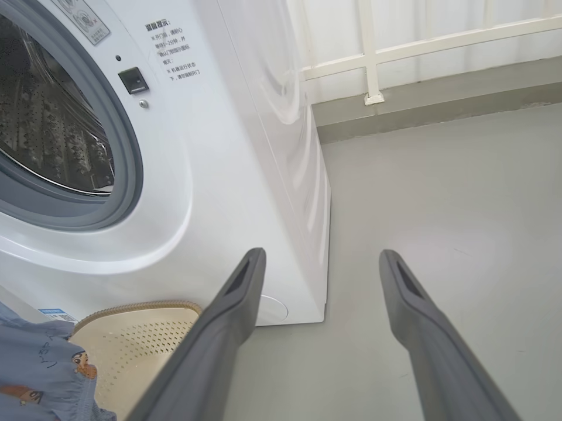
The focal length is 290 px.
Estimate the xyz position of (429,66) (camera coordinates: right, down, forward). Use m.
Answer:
(0.544, -0.527, 0.982)

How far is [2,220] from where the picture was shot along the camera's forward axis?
0.45 meters

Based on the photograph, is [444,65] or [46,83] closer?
[46,83]

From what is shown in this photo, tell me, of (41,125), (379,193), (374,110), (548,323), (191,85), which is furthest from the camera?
(374,110)

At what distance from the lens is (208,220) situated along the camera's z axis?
1.172 ft

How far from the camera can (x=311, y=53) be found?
0.93 metres

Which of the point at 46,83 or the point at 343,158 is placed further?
the point at 343,158

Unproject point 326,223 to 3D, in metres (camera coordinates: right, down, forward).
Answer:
(0.100, 0.031, 0.617)

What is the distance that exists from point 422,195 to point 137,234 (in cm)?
60.0

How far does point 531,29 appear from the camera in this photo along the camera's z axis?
30.99 inches

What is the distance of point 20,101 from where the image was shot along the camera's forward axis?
0.54 m

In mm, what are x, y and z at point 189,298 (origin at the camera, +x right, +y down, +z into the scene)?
(-147, 144, 478)

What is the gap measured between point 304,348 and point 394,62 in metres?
1.01

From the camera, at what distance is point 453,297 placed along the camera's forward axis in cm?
44.5

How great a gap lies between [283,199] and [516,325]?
1.279ft

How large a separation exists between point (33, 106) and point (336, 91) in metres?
0.85

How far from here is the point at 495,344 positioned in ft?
1.21

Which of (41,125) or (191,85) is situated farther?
(41,125)

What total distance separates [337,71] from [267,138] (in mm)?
740

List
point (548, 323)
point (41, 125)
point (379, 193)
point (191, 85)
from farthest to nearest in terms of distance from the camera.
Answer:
point (379, 193) > point (41, 125) > point (548, 323) > point (191, 85)

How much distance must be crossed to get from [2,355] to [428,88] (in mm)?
1194

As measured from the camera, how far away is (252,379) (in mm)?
463

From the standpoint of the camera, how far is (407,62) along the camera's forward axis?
989 millimetres
